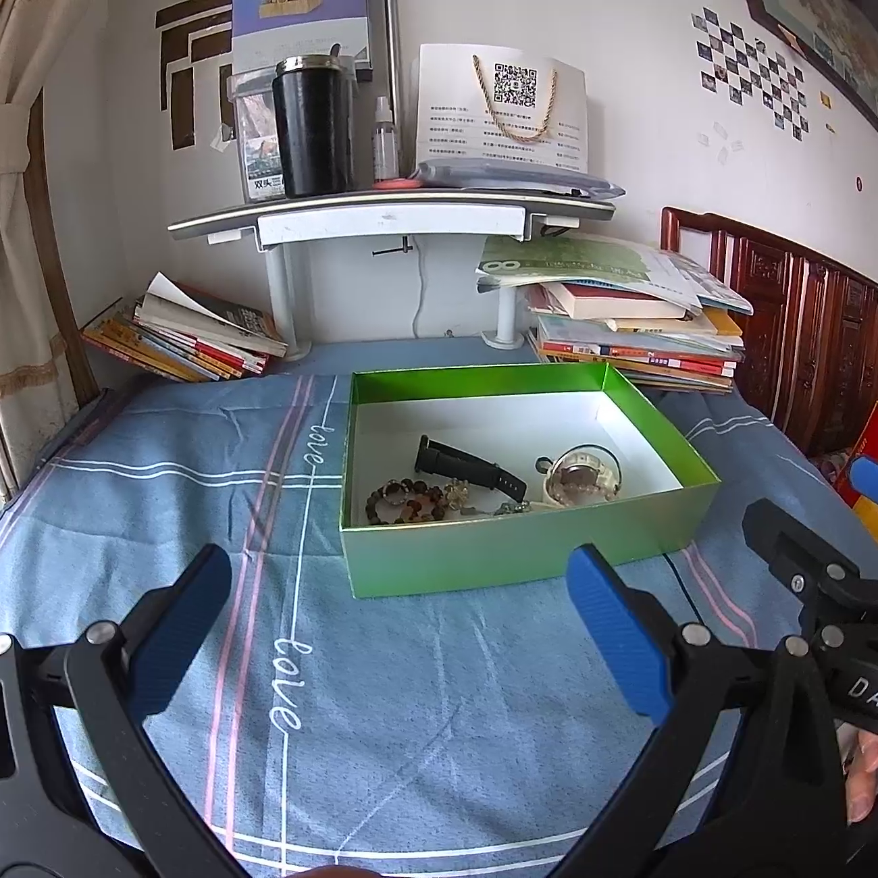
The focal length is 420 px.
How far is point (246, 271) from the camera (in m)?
0.626
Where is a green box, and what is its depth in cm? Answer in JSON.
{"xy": [506, 554], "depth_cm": 25.5}
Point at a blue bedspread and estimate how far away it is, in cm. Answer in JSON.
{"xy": [195, 487], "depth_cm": 37.7}
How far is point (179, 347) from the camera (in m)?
0.531
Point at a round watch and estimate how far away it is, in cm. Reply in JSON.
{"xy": [583, 470], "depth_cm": 32.9}
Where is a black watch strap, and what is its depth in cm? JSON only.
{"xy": [469, 467], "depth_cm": 35.5}
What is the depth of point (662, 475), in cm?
32.0
